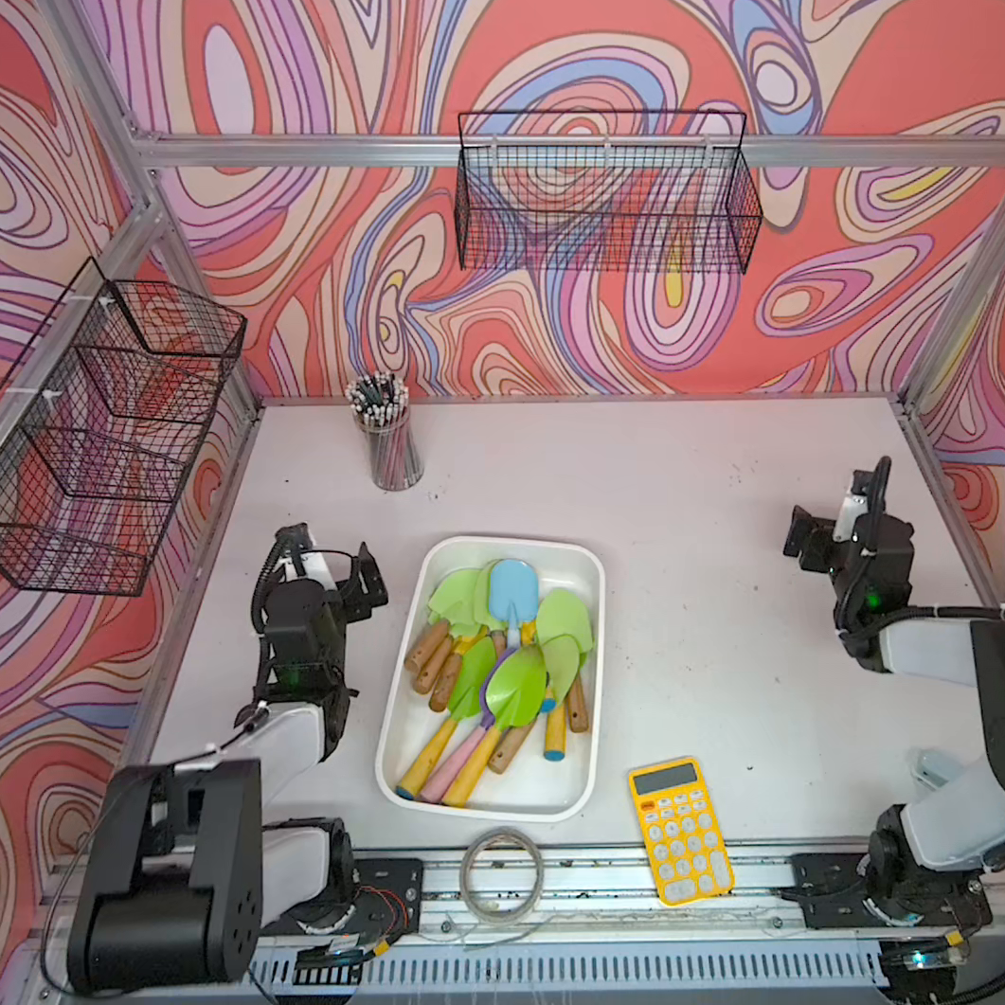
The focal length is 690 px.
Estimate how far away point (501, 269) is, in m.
1.074
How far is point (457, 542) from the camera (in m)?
0.958
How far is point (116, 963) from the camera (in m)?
0.405
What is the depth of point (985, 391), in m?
1.072
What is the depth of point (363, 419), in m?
0.980
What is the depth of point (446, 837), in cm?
79.0
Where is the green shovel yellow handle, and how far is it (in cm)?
(514, 692), 85.0 cm
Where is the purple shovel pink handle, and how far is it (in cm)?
(438, 786), 80.0 cm
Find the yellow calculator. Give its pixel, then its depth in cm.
(688, 857), 77.1 cm
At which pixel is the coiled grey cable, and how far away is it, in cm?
(469, 848), 76.5 cm
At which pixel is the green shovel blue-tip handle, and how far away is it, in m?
(562, 663), 0.900 m
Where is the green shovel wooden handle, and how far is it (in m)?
(460, 604), 0.946 m
